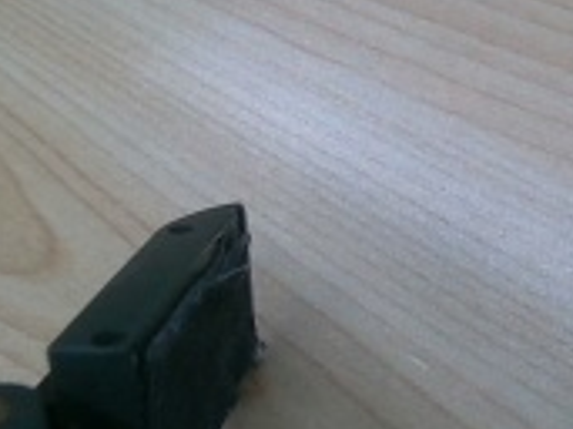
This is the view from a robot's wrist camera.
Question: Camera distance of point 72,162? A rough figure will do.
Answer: Approx. 132 mm

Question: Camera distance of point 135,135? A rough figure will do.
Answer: Approx. 133 mm

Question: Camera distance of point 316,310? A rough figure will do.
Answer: Approx. 111 mm

